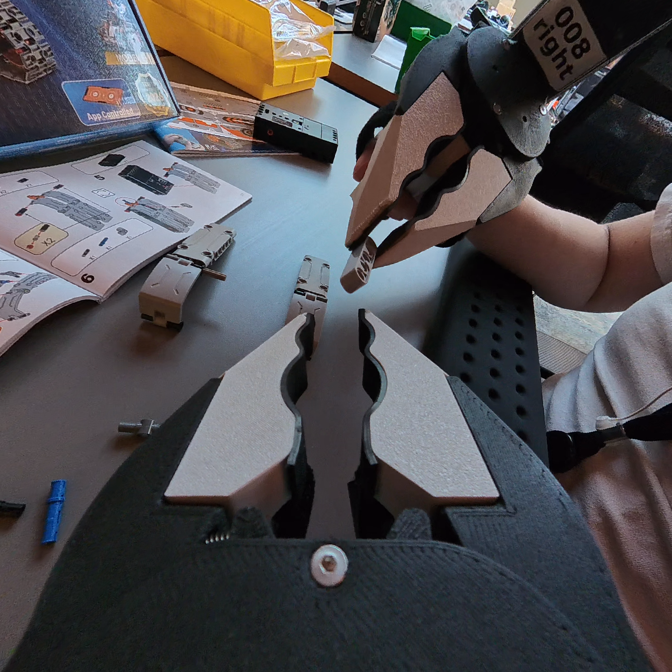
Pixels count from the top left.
Which one is deeper in the image, the spot at (134, 294) or the spot at (177, 618)? Answer in JSON. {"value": "spot at (134, 294)"}
does the camera sit more than 20cm from the spot at (532, 224)
Answer in JSON. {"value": true}
Determine whether the spot at (316, 197) is positioned farther from the camera than the spot at (620, 96). Answer in JSON. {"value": false}
